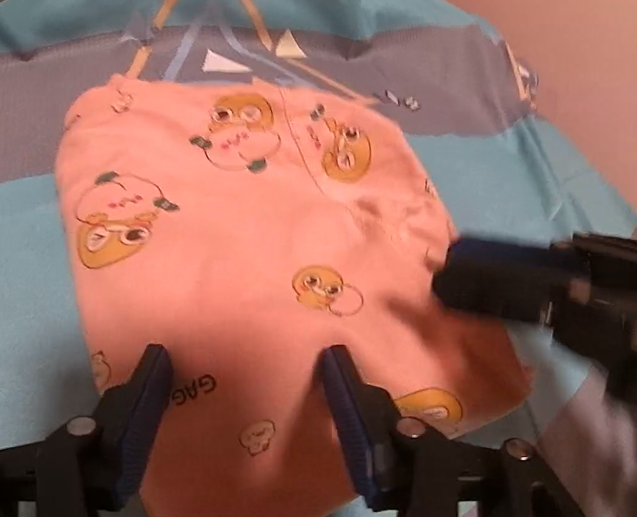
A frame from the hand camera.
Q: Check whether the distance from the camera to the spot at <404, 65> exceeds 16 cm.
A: yes
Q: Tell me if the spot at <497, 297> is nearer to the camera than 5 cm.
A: no
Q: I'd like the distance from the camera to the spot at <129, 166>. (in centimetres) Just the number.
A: 15.7
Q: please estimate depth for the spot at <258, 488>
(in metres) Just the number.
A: 0.104
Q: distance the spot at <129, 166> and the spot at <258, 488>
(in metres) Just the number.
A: 0.145
